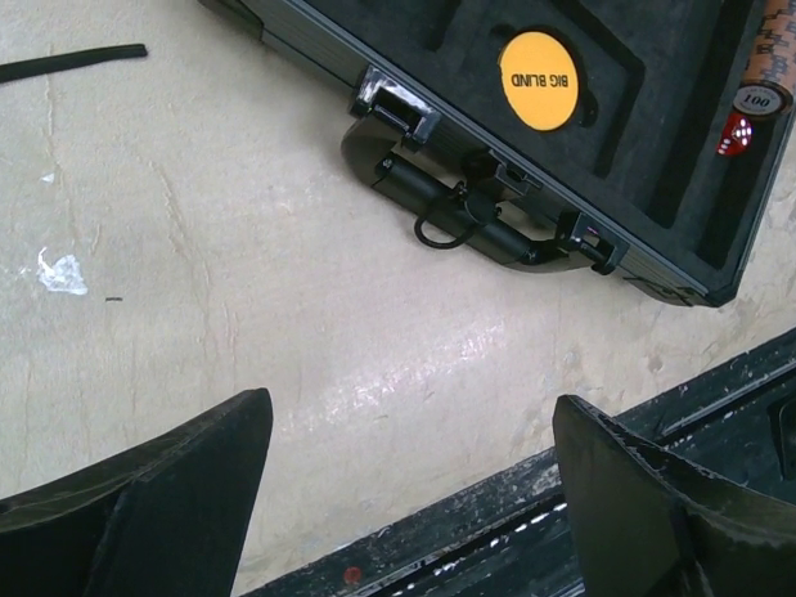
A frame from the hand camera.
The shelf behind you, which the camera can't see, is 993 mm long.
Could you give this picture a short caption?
Open black poker case on a worn, pale surface
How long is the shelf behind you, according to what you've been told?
993 mm
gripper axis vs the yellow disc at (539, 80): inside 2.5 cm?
No
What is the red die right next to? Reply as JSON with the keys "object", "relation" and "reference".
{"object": "red die", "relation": "next to", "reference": "stack of orange chips"}
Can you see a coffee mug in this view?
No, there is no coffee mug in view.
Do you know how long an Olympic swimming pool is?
50 metres
